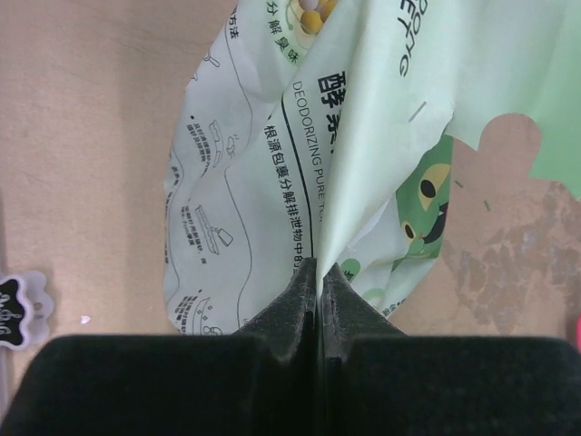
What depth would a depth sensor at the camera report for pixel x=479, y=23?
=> about 13.1 cm
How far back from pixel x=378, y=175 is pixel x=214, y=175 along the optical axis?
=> about 5.8 cm
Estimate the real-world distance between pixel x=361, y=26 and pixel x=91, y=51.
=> about 22.1 cm
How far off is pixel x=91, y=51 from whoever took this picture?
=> about 27.3 cm
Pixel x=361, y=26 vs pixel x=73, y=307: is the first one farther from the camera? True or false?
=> false
